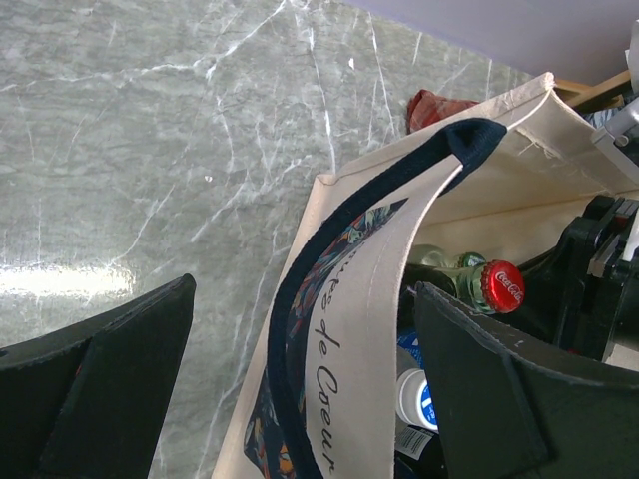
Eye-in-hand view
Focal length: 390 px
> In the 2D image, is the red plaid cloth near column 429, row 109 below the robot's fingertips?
No.
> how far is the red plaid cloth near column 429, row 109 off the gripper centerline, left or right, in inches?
6 in right, more or less.
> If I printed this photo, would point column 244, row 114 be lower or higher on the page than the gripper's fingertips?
In the photo, point column 244, row 114 appears higher than the gripper's fingertips.
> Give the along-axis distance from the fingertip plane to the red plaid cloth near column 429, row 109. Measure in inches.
Close to 15 in.
